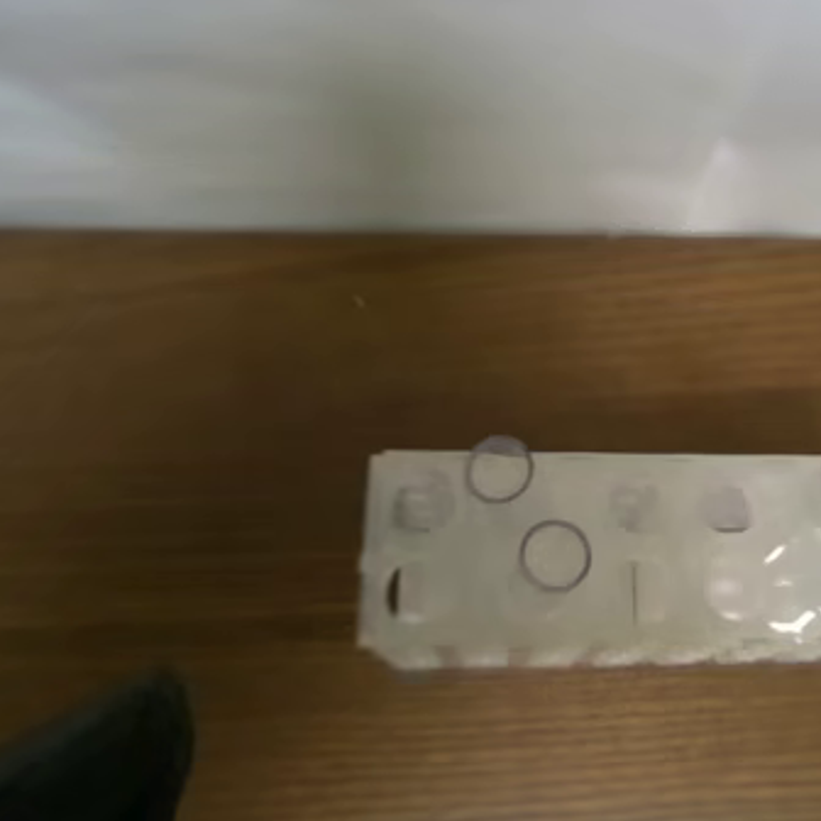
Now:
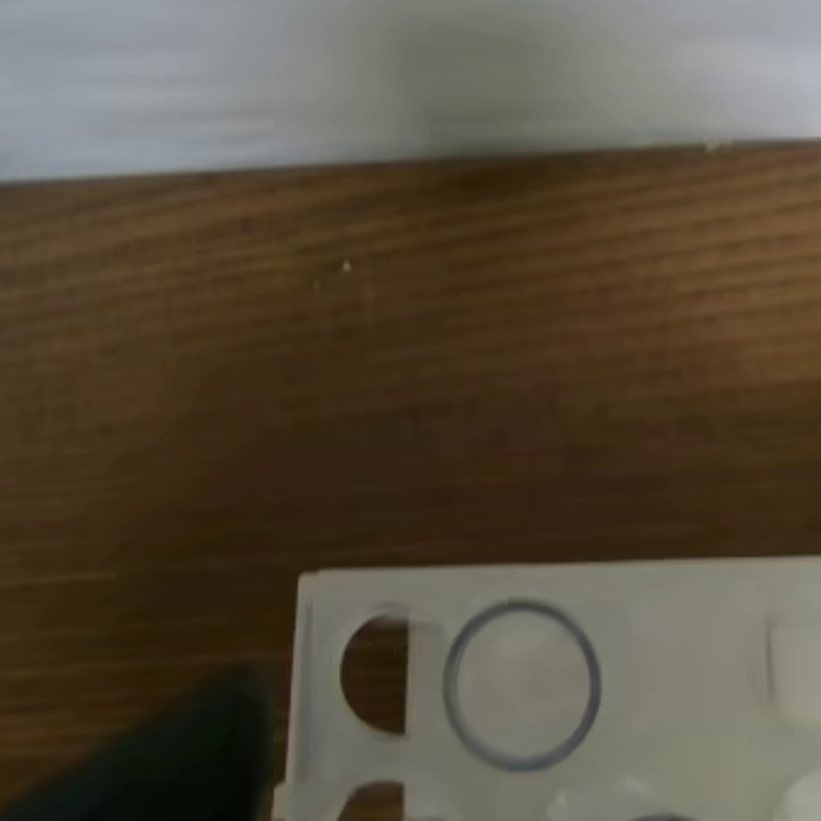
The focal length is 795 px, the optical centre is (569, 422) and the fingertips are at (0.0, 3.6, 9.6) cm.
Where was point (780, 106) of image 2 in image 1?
[657, 212]
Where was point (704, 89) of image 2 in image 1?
[605, 199]
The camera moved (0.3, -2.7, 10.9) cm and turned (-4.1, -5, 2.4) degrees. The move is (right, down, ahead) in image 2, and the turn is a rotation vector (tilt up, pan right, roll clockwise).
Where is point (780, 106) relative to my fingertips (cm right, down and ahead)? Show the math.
Match in image 1: (657, 212)
Lens distortion: small
Corrected for the turn = (657, 212) rotated by (4.1, 5, -2.4) degrees = (720, 141)
Disparity in x = 720 - 780 = -60 px
Pixels from centre = 720 - 569 = 151 px
Depth = (focal length * move right - pixels from centre * move ahead) / disparity = (795 * 0.3 - 151 * 10.9) / (-60) = (238.5 - 1645.9) / (-60) = -1407.4 / (-60) = 23.5 cm
Right of the camera = (x - centre x) * depth / focal length = (780 - 569) * 23.5 / 795 = 6.2 cm
Down from the camera = (y - centre y) * depth / focal length = (106 - 422) * 23.5 / 795 = -9.3 cm
Offset = (right, down, depth) - fingertips = (6.2, -9.3, 23.5) - (0.0, 3.6, 9.6) = (6.2, -12.9, 13.9) cm
Between the fingers? no
